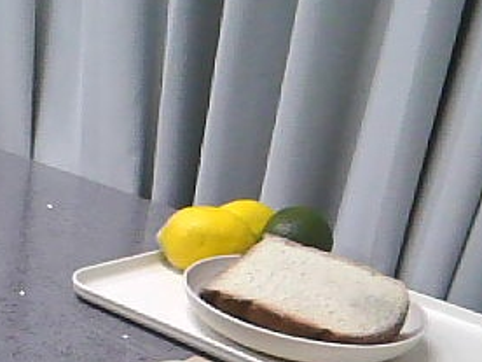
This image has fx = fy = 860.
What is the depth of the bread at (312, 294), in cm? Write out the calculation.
Real size ≈ 13.7 cm
Opposite edges: (227, 268), (402, 323)
Apparent size = √((402 - 227)² + (323 - 268)²) = 183 px
Depth = focal length · real size / apparent size = 860 · 13.7 / 183 = 64.4 cm
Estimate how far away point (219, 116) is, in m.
0.99
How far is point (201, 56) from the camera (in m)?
1.01
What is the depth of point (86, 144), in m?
1.11
